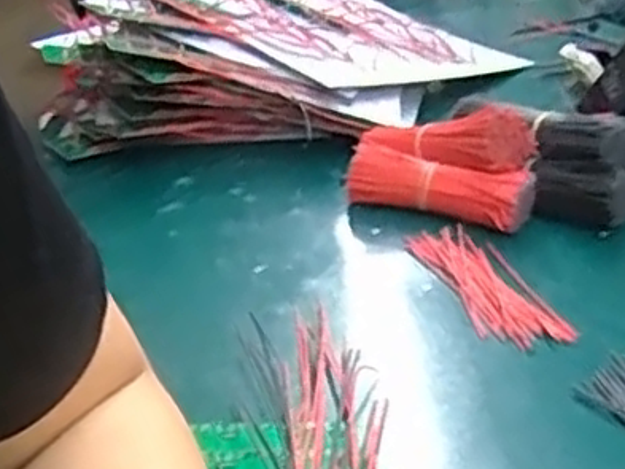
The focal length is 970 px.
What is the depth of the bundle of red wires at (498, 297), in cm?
55.6
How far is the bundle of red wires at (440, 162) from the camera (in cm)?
65.2
